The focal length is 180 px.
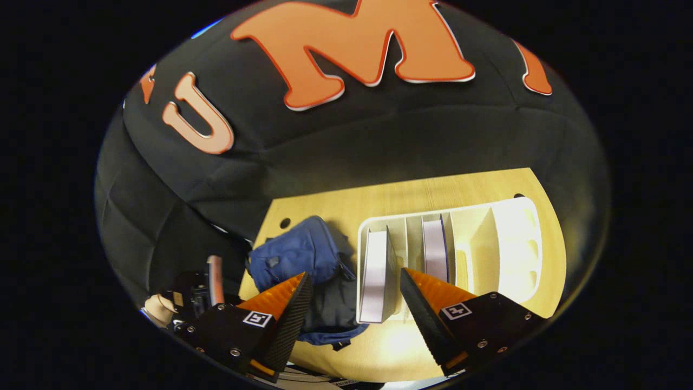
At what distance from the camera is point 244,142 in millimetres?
431

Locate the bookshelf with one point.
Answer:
[503,238]

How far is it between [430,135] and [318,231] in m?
0.41

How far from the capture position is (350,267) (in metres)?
0.37

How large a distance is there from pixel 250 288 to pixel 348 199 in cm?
55.8

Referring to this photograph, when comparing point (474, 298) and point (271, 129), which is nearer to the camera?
point (474, 298)

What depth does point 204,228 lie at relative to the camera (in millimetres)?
591

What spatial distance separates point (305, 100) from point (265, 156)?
267 millimetres

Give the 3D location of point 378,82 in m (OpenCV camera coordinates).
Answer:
(0.064, -0.269, 0.272)

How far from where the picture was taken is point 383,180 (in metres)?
0.59

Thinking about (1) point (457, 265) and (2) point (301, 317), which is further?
(1) point (457, 265)

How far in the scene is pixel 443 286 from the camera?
3.78 inches

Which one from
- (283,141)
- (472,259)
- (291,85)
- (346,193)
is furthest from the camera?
(346,193)

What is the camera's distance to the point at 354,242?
0.49 meters

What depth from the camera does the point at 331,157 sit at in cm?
49.6

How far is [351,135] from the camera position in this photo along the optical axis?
1.357ft

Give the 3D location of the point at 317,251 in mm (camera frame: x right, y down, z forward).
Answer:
(-72, 143, 404)

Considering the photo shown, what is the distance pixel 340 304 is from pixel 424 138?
511mm
